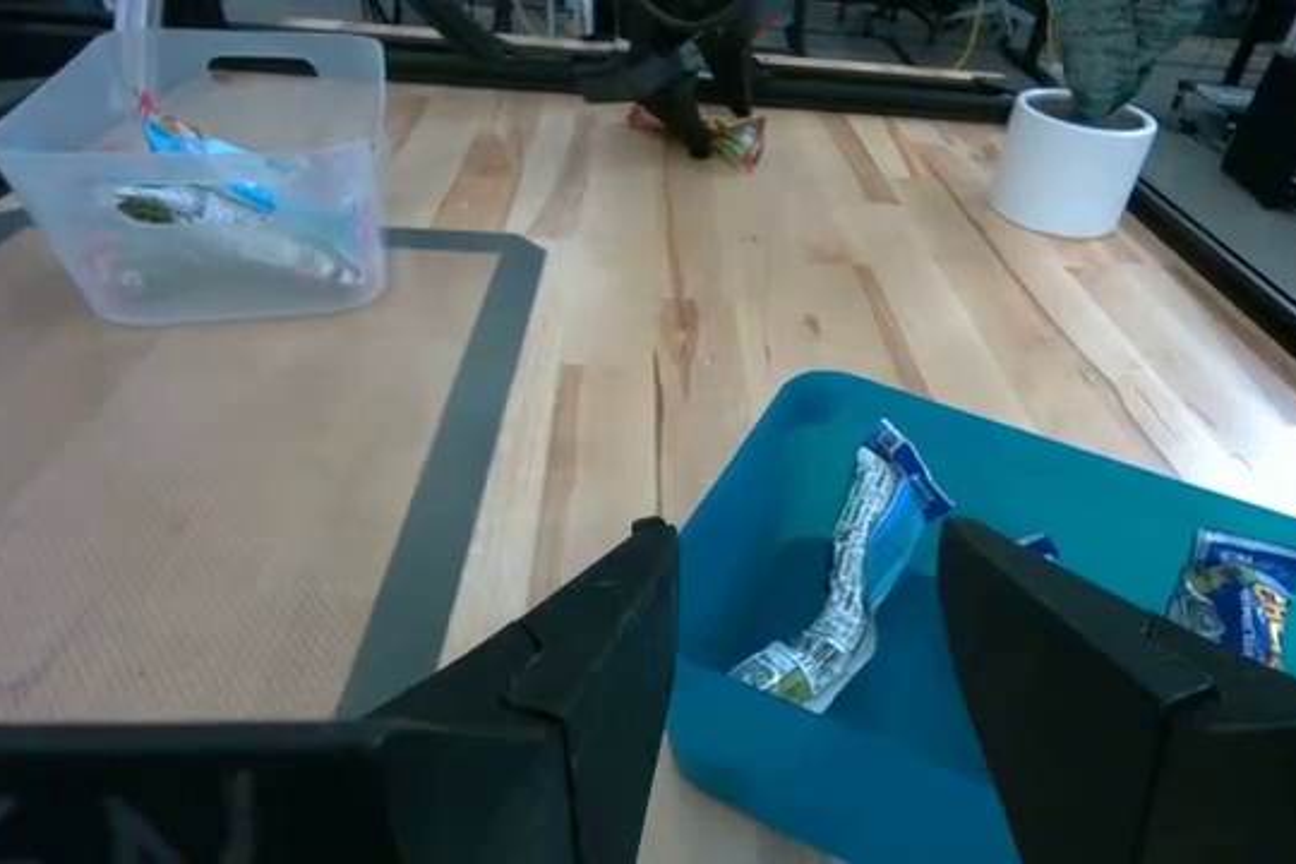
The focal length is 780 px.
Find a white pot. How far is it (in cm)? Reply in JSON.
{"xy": [1069, 171], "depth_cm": 51.4}
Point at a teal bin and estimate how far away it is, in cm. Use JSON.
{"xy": [860, 776], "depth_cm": 17.5}
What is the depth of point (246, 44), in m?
0.451
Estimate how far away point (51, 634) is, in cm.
23.2
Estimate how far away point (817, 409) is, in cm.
25.8
